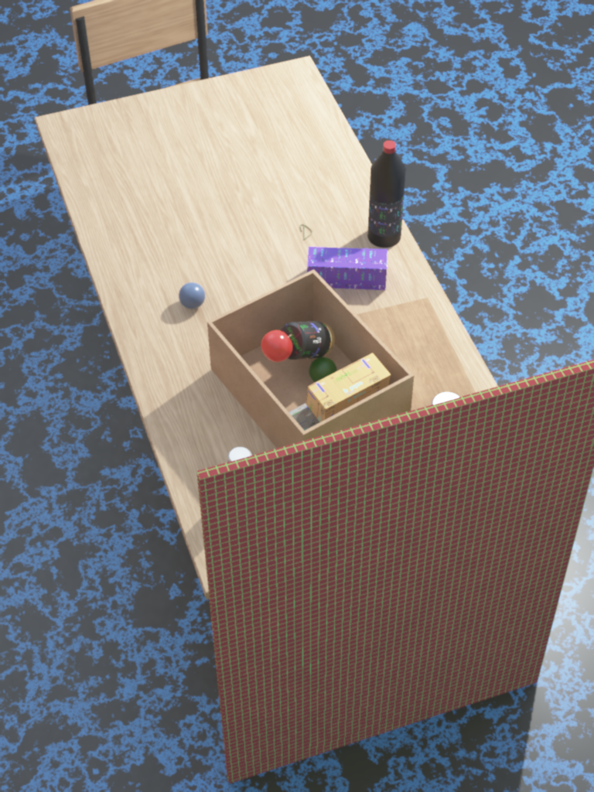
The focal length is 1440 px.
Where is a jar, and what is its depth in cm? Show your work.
Position in the image: (309, 339)
Endpoints: (306, 322), (309, 358)
Apparent span = sqrt((309 - 306)^2 + (358 - 322)^2) = 36 px
Real span: about 8.5 cm
Depth = focal length * real span / apparent span = 1440 * 8.5 / 36 = 340.0 cm
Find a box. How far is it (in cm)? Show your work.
Position in the image: (349, 267)
Endpoints: (307, 266), (386, 269)
Apparent span = sqrt((386 - 307)^2 + (269 - 266)^2) = 79 px
Real span: about 19.6 cm
Depth = focal length * real span / apparent span = 1440 * 19.6 / 79 = 357.3 cm
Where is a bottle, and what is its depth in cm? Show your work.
Position in the image: (386, 198)
Endpoints: (370, 193), (404, 195)
Apparent span = sqrt((404 - 370)^2 + (195 - 193)^2) = 34 px
Real span: about 8.5 cm
Depth = focal length * real span / apparent span = 1440 * 8.5 / 34 = 360.0 cm
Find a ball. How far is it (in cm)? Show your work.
Position in the image: (322, 368)
Endpoints: (309, 373), (333, 362)
Apparent span = sqrt((333 - 309)^2 + (373 - 362)^2) = 26 px
Real span: about 6.2 cm
Depth = focal length * real span / apparent span = 1440 * 6.2 / 26 = 343.4 cm
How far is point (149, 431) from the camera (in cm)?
334.7
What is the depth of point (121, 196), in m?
3.85
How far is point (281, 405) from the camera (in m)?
3.17
